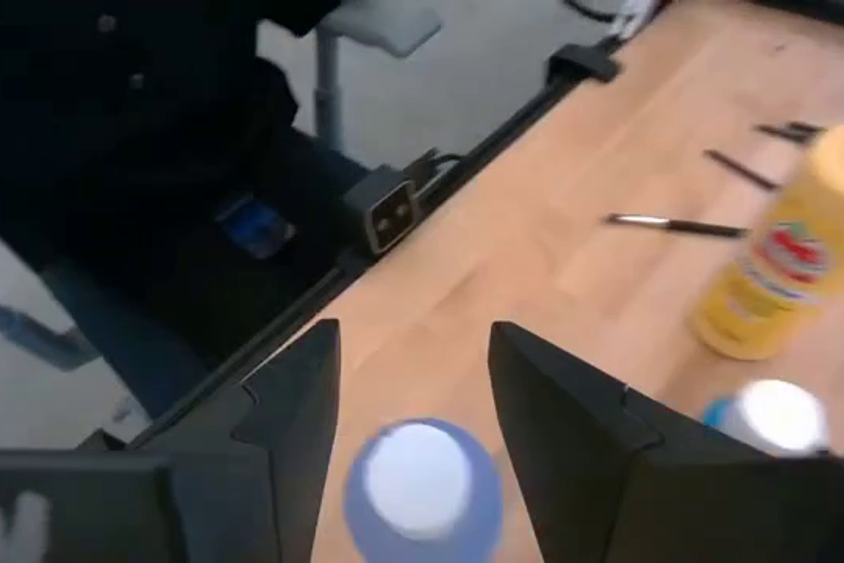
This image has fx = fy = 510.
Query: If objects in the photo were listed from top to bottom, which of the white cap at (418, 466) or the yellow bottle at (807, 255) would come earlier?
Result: the yellow bottle
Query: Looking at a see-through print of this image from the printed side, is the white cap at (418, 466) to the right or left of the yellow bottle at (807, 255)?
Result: left
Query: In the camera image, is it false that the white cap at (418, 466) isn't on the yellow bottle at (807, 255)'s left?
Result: yes
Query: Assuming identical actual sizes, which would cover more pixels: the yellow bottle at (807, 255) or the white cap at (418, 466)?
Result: the white cap
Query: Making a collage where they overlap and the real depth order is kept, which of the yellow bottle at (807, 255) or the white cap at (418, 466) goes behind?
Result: the yellow bottle
